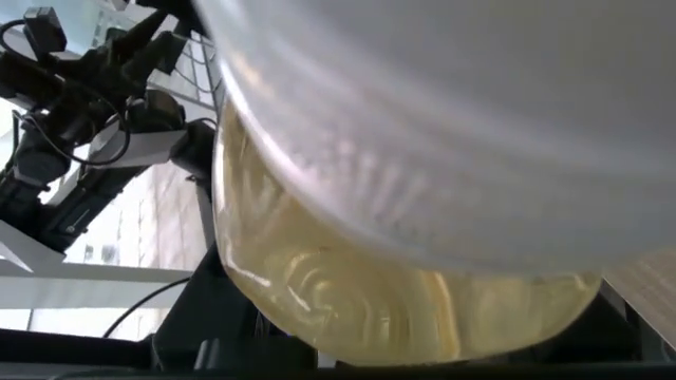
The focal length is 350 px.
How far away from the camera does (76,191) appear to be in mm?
520

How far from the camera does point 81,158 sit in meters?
0.50

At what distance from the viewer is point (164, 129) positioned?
51.9cm

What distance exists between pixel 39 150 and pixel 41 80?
0.10m

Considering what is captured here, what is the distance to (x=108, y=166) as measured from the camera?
500 millimetres

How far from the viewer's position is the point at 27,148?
473 mm

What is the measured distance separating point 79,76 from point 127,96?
59 millimetres

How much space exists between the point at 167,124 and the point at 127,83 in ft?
0.24

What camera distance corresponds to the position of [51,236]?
542 mm

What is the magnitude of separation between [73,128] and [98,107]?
0.150ft

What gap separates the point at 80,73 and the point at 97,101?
0.04m

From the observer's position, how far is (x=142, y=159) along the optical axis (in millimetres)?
512

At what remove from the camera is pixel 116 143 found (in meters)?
0.49

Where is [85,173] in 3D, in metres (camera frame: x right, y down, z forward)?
(-0.379, -0.022, 0.514)

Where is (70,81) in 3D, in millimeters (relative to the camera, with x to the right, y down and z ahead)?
(-358, -142, 458)

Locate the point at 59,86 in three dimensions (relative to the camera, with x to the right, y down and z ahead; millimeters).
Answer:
(-370, -136, 456)

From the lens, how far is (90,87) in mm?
465

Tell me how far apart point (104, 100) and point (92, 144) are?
6.8cm
